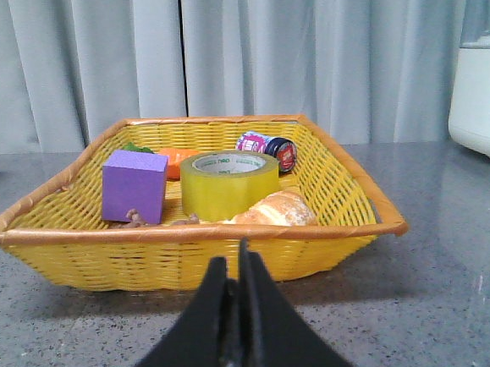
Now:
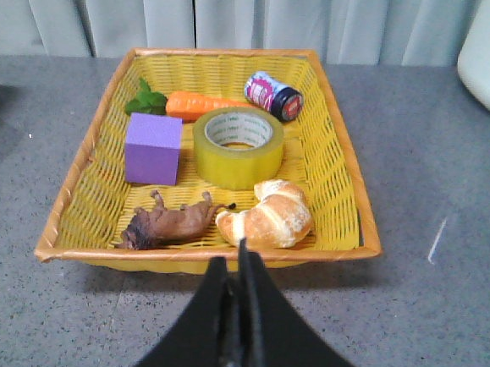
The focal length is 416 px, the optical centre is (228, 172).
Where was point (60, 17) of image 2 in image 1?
[58, 113]
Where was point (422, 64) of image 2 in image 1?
[414, 141]
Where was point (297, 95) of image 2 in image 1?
[289, 143]
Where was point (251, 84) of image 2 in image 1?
[243, 141]
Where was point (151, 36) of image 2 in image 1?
hidden
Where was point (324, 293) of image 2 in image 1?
[345, 306]
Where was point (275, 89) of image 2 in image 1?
[266, 139]
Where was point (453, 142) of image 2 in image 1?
[464, 184]
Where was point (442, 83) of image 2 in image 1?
[438, 150]
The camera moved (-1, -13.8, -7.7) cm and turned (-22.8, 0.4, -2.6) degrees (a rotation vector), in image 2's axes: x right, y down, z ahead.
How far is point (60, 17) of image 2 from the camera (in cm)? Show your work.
In image 1: (58, 113)
Lens distortion: small
With the camera's turn undone = (58, 113) rotated by (22.8, -0.4, 2.6) degrees = (35, -87)
Shift in y = -87 - 17 = -104 px
Pixels from centre = -87 - 172 = -259 px
Depth = (focal length × move down - pixels from centre × move ahead) / shift = (416 × (-13.8) - (-259) × (-7.7)) / (-104) = (-5740.8 - 1994.3) / (-104) = -7735.1 / (-104) = 74.4 cm
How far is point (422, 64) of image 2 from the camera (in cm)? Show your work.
In image 1: (414, 141)
Lens distortion: small
With the camera's turn undone = (414, 141) rotated by (22.8, -0.4, 2.6) degrees = (437, -30)
Shift in y = -30 - 64 = -94 px
Pixels from centre = -30 - 172 = -202 px
Depth = (focal length × move down - pixels from centre × move ahead) / shift = (416 × (-13.8) - (-202) × (-7.7)) / (-94) = (-5740.8 - 1555.4) / (-94) = -7296.2 / (-94) = 77.6 cm
